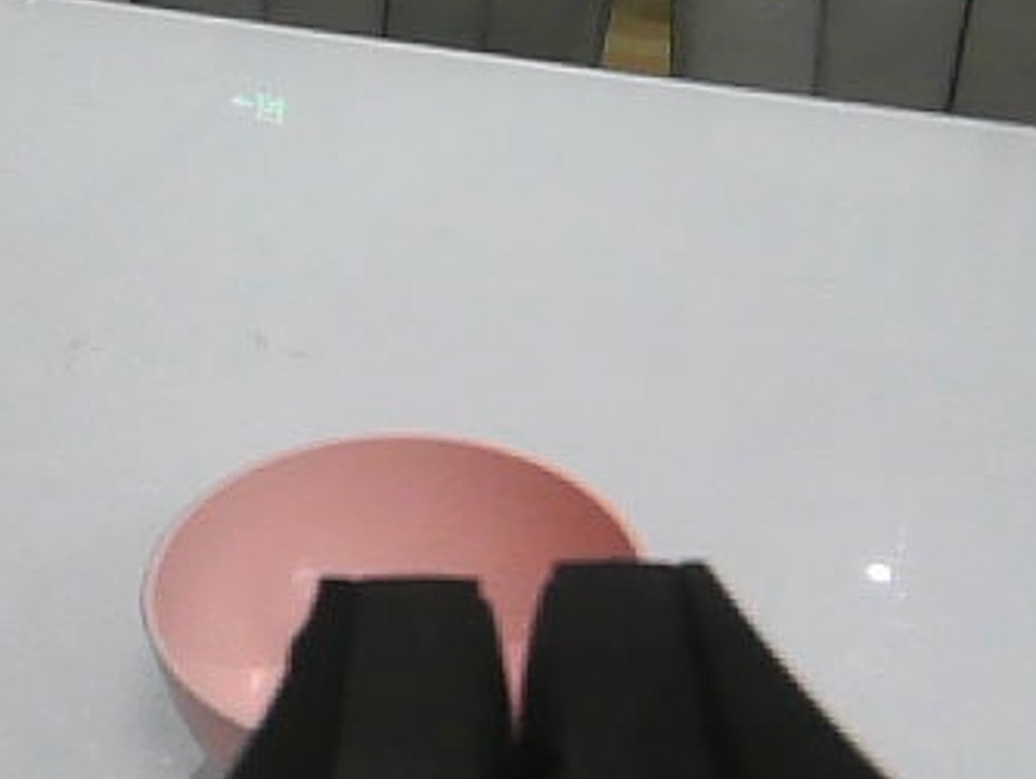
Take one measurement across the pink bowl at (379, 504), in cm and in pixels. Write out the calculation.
Physical span ≈ 13.2 cm
Edges: (150, 628), (623, 526)
Span in the image = √((623 − 150)² + (628 − 526)²) = 484 px
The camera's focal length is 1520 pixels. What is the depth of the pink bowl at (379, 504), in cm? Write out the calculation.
Depth = focal length × physical span ÷ span in the image = 1520 × 13.2 ÷ 484 = 41.5 cm
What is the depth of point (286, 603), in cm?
44.3
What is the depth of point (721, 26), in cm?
126.1
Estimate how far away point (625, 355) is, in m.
0.63
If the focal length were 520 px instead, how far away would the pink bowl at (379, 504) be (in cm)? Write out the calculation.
Depth = focal length × physical span ÷ span in the image = 520 × 13.2 ÷ 484 = 14.2 cm
